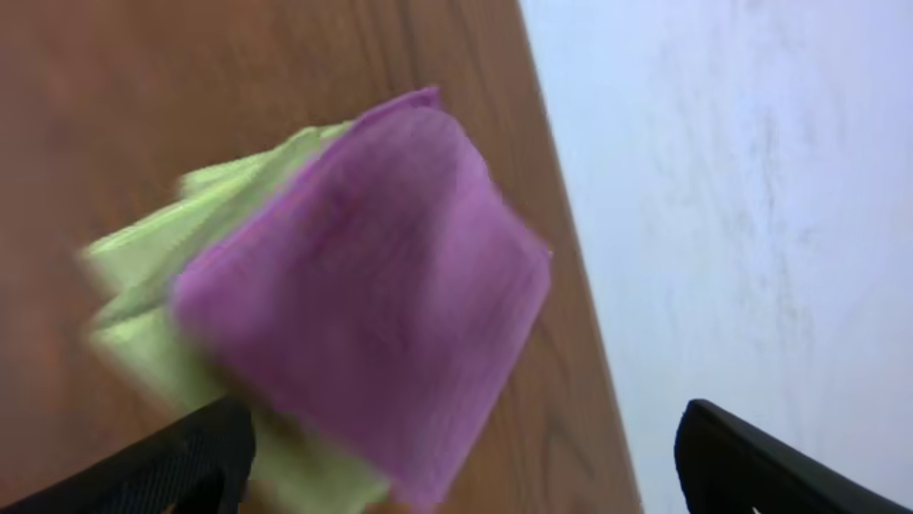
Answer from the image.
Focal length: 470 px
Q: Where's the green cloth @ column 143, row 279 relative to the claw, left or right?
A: left
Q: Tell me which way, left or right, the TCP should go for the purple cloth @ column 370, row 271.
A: left
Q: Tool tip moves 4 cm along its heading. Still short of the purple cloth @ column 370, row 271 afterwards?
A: yes
